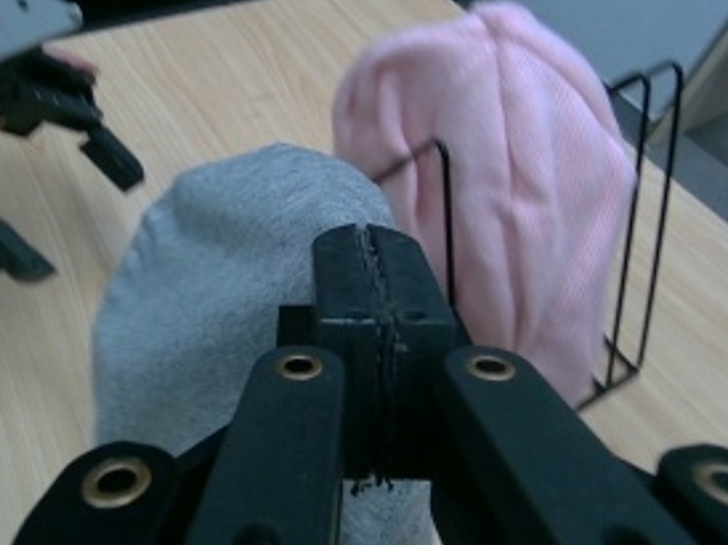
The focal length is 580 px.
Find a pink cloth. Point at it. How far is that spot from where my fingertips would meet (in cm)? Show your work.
Where the fingertips would meet: pixel (358, 270), depth ≈ 11.2 cm
Pink cloth: pixel (476, 81), depth ≈ 22.7 cm
Forward = object depth − fingertip depth = 22.7 − 11.2 = 11.5 cm
Right of the fingertips ≈ 5.6 cm
Down from the fingertips ≈ -6.8 cm
Distance = √(forward² + right² + down²) = √(11.5² + 5.6² + (-6.8)²) = 14.5 cm
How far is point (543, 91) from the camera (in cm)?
22.2
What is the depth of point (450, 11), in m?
0.64
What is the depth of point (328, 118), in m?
0.51
